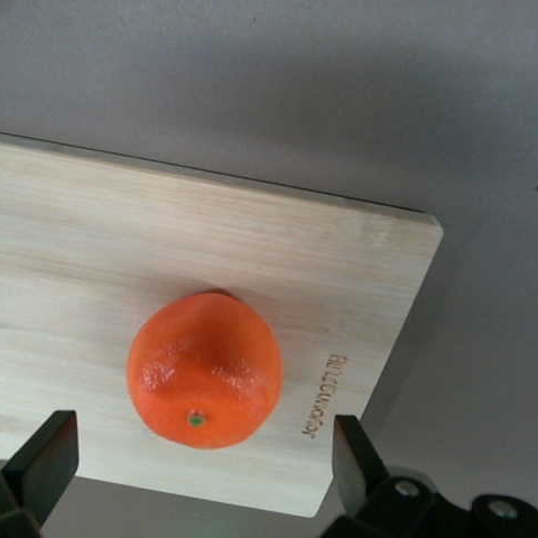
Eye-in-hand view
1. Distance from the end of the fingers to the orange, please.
about 3.0 cm
